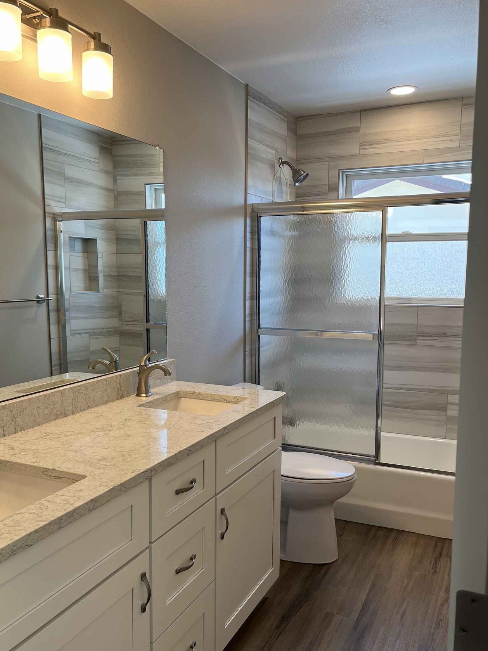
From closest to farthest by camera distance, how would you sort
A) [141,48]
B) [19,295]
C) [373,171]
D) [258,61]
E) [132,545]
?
[132,545]
[19,295]
[141,48]
[258,61]
[373,171]

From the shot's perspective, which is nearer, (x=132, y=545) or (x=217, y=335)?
(x=132, y=545)

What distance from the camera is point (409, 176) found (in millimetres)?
3791

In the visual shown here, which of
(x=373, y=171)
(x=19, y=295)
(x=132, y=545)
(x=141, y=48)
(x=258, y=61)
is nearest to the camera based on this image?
(x=132, y=545)

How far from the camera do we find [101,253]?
2182 millimetres

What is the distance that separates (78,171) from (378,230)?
1667 mm

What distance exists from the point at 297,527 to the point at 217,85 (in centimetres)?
220

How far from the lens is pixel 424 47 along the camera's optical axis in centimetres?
276

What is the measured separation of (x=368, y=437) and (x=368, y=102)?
200 centimetres

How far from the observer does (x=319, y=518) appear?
2.72 m

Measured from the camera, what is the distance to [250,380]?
138 inches

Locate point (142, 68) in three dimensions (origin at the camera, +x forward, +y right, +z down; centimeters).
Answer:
(237, -41, -104)

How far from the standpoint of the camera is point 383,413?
13.1 ft

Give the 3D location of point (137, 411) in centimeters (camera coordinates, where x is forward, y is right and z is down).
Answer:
(204, -38, 30)

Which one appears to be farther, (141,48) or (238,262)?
(238,262)

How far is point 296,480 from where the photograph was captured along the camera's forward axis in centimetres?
265

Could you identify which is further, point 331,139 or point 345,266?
point 331,139

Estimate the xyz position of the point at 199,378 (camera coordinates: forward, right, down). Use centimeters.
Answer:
(290, -22, 26)

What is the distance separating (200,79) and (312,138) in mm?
1256

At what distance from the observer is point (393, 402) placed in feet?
13.0

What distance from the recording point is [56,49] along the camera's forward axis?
1807 millimetres

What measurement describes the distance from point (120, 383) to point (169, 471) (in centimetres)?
77

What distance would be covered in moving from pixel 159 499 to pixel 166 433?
0.27 metres
